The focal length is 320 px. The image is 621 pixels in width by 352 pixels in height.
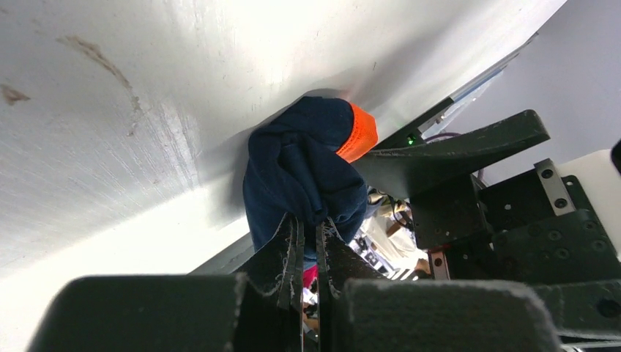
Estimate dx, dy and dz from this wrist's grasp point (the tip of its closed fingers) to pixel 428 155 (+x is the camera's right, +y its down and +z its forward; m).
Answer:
(0.068, -0.032, 0.035)

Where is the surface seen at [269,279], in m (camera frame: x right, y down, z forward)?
(-0.011, 0.023, 0.074)

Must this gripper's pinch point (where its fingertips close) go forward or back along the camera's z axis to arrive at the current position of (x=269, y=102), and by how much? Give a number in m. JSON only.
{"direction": "back", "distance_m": 0.023}

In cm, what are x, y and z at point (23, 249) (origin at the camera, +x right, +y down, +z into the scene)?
(-9.3, 2.2, 10.0)

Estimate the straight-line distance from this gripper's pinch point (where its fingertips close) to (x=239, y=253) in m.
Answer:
0.220

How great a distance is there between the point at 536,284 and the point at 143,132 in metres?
0.200

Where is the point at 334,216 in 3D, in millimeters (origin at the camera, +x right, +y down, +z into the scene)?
(8, 16, 137)

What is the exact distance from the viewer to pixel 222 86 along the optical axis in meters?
0.099

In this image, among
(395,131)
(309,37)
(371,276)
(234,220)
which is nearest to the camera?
(371,276)

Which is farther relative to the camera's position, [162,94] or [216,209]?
[216,209]

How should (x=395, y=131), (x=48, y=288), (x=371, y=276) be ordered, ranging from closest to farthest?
(x=371, y=276)
(x=48, y=288)
(x=395, y=131)

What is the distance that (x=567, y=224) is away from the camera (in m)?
0.168

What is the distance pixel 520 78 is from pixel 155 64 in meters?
0.642

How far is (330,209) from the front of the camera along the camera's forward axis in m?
0.137

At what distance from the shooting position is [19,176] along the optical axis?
0.248 ft

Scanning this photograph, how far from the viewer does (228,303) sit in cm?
3.2

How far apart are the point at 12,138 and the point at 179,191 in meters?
0.074

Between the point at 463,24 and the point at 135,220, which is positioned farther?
the point at 463,24

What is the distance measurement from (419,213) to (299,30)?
0.163 metres

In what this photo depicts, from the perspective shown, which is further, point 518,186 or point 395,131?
point 395,131

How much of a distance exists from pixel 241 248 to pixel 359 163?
0.633 feet

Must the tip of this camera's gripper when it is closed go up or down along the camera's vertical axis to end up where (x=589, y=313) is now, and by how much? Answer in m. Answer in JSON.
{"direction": "down", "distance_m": 0.040}

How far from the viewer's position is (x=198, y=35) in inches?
3.02

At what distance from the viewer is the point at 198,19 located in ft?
0.240

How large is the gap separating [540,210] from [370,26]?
0.490ft

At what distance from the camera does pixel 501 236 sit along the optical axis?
7.50 inches

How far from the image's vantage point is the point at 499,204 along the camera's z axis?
0.205m
